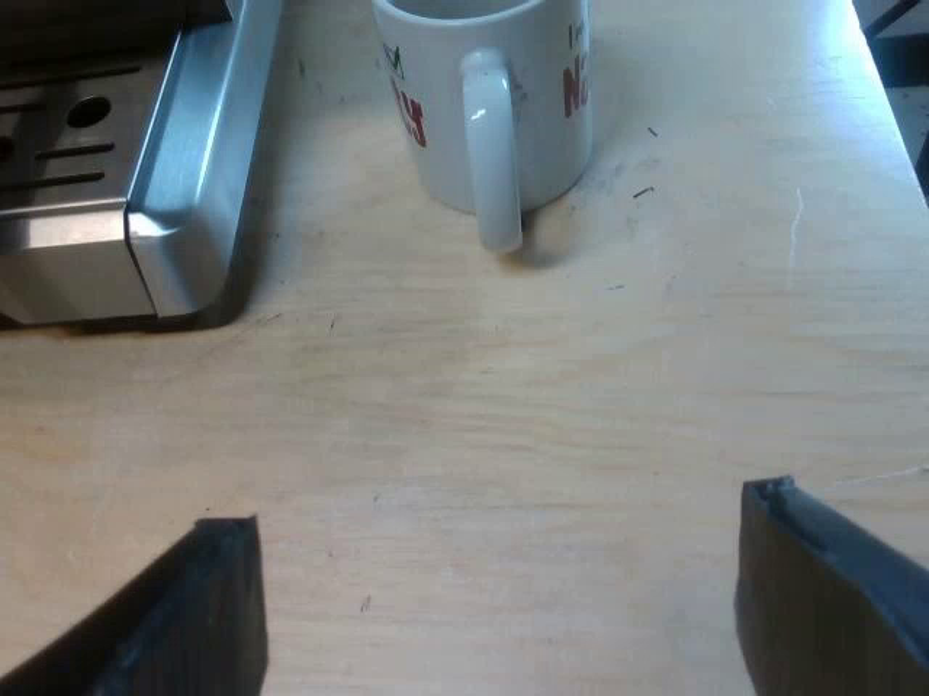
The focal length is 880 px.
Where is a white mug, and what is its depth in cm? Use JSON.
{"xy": [485, 94], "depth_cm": 29.8}
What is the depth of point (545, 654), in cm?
27.1
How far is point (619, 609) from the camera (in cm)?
27.5
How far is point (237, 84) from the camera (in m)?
0.38
